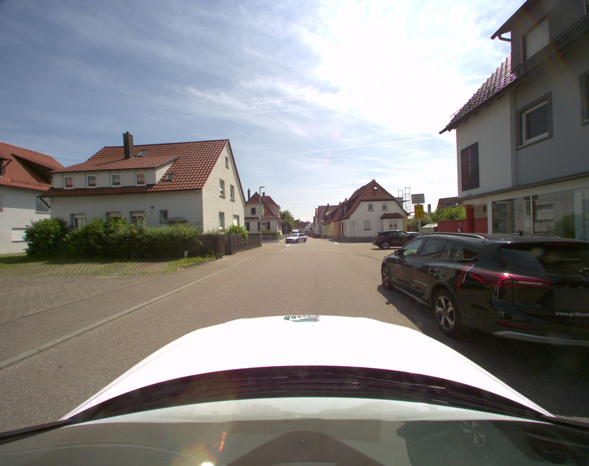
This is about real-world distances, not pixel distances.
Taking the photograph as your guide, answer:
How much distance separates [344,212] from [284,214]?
1096 inches

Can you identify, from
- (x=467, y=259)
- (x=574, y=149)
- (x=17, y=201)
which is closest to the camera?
(x=467, y=259)

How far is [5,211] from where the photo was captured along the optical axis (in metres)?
19.5

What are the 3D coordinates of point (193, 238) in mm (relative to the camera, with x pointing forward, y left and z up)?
(12329, 5890, -360)

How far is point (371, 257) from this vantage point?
1396 cm

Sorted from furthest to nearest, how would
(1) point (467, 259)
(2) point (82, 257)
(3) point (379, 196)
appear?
(3) point (379, 196) > (2) point (82, 257) > (1) point (467, 259)

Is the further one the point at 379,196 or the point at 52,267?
the point at 379,196

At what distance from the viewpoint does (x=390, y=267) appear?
5524mm

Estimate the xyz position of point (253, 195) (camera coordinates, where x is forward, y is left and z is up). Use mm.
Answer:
(44232, 8979, 7224)

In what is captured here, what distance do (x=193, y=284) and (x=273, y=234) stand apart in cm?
3092

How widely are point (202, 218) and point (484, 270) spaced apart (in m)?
15.1

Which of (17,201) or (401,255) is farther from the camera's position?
(17,201)

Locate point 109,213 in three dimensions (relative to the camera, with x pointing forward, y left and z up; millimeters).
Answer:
(15429, 13215, 1260)

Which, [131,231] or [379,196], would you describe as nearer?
[131,231]

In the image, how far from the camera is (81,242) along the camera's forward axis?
40.2ft

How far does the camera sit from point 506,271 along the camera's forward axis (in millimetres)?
2515

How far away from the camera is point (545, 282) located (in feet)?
7.74

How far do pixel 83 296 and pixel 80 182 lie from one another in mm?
14994

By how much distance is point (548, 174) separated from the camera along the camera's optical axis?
24.0 ft

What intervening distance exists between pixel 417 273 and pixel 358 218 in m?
30.2

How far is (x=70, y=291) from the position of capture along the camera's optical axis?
6090 mm

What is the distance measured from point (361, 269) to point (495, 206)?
633cm

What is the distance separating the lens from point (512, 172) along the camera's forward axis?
8498mm
